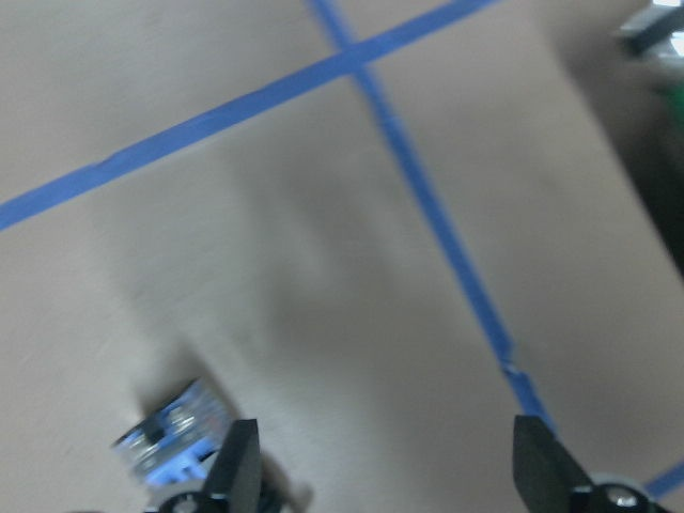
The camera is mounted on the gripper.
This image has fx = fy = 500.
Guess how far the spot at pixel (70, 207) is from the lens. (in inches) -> About 8 inches
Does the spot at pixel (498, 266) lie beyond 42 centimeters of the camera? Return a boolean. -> False
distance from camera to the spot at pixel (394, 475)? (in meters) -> About 0.22 meters
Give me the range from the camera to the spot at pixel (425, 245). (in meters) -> About 0.22 meters
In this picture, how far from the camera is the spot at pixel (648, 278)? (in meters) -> About 0.23 meters
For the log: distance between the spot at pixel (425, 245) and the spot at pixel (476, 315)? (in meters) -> About 0.04 meters
